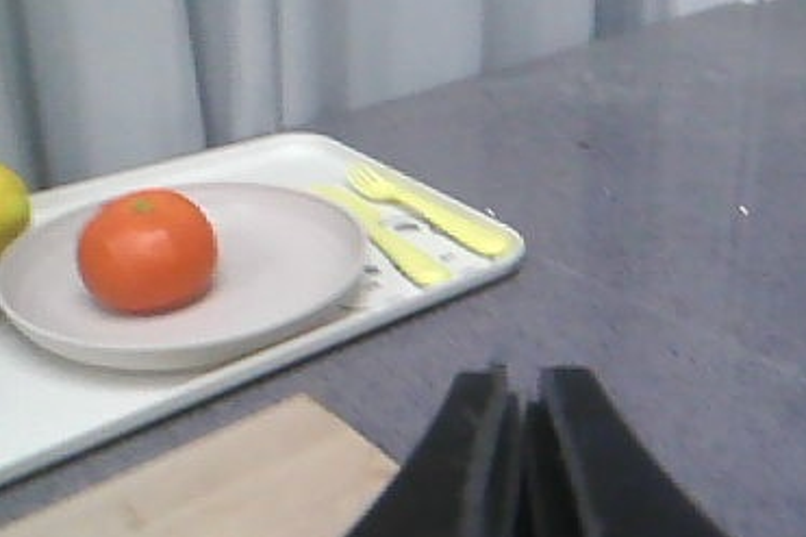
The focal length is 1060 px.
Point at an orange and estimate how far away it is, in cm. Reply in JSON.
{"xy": [150, 251], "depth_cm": 55.7}
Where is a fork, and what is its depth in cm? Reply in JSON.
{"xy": [483, 238], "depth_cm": 66.8}
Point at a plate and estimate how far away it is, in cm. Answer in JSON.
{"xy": [290, 244], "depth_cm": 67.1}
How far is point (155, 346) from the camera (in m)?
0.51
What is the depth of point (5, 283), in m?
0.56
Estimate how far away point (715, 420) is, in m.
0.51
